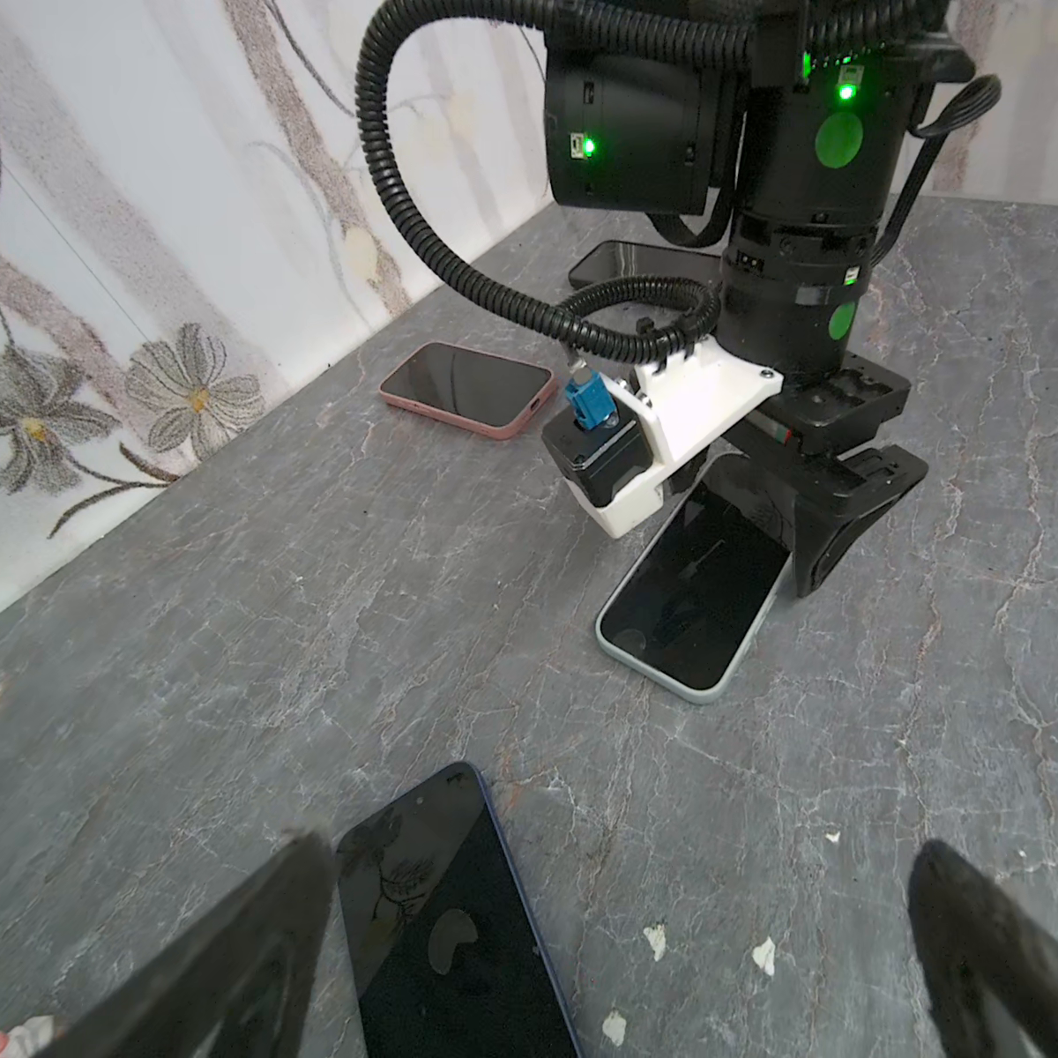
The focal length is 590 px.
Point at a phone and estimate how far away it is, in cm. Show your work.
Position in the image: (455, 979)
Edge pixels: (352, 969), (527, 906)
Span in pixels = √((527 - 352)² + (969 - 906)²) = 186 px
Physical span ≈ 7.3 cm
Depth = focal length · physical span / span in pixels = 590 · 7.3 / 186 = 23.2 cm
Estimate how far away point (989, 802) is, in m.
0.236
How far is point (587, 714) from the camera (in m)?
0.293
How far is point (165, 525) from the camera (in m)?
0.454
